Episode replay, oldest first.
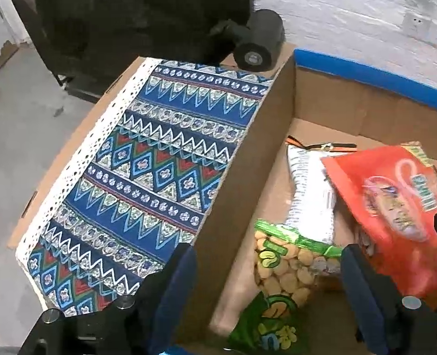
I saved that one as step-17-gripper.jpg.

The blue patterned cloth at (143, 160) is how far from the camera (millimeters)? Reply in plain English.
Around 360 mm.

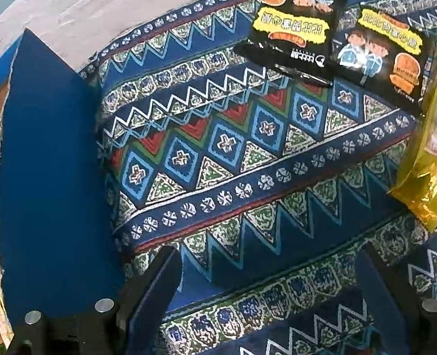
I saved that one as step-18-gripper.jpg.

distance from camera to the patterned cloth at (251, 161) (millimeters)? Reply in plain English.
That's 199 mm.

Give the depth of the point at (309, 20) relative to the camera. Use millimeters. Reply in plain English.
The camera is 204 mm from the point at (309, 20).

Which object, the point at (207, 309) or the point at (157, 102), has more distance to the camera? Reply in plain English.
The farther one is the point at (157, 102).

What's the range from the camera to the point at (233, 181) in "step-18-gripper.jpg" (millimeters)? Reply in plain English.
Its depth is about 195 mm.

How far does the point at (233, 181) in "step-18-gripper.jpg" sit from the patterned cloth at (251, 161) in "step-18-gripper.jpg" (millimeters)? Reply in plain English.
~20 mm

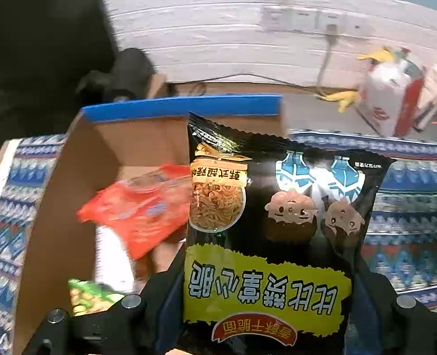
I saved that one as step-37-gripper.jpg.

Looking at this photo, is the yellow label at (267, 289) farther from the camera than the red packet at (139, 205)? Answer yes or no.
no

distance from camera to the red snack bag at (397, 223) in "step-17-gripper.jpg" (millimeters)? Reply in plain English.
The depth is 158 mm.

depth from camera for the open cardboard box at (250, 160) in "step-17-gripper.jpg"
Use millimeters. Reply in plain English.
The open cardboard box at (250, 160) in "step-17-gripper.jpg" sits about 238 mm away.

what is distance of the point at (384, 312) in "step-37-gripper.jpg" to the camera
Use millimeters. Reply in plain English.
Somewhere near 61 mm.

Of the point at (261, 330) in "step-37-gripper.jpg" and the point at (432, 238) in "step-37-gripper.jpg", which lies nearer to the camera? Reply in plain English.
The point at (261, 330) in "step-37-gripper.jpg", it seems.

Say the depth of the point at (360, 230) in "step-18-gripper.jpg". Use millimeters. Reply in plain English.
The depth is 164 mm.

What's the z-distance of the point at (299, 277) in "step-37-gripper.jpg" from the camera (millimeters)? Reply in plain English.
Approximately 84 mm.

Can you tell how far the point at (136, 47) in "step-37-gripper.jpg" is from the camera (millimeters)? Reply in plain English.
I'd say 838 mm.

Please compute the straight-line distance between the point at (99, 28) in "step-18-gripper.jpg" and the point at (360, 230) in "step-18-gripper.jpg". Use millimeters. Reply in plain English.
That's roughly 918 mm.

